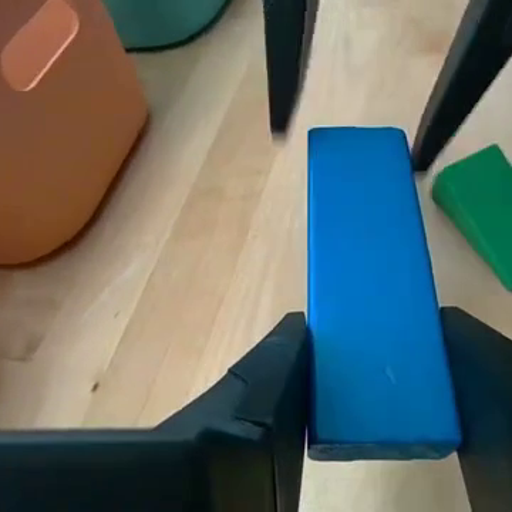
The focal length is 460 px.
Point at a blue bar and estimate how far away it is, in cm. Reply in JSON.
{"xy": [383, 393], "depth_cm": 8.9}
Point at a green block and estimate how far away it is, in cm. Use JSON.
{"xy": [481, 194], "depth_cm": 20.0}
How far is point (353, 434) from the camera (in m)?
0.085
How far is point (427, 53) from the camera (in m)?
0.293
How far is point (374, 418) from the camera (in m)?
0.086
